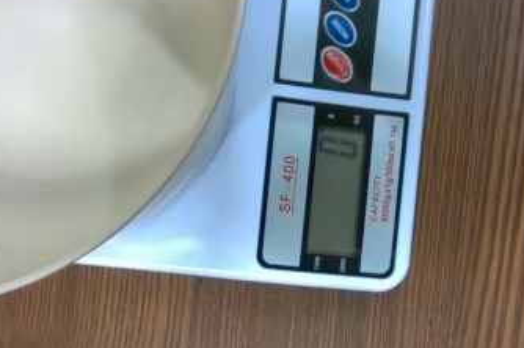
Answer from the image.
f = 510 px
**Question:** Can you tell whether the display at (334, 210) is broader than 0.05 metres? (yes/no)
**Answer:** no

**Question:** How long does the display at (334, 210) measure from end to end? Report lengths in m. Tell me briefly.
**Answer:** Taking its longest dimension, the display at (334, 210) measures about 0.051 metres.

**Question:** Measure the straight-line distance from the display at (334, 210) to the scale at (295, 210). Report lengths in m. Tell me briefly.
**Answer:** The scale at (295, 210) lies at a distance from the display at (334, 210) of about 0.016 metres.

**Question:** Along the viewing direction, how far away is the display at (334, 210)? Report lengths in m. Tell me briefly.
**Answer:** The display at (334, 210) has a depth from the camera of 0.204 metres.

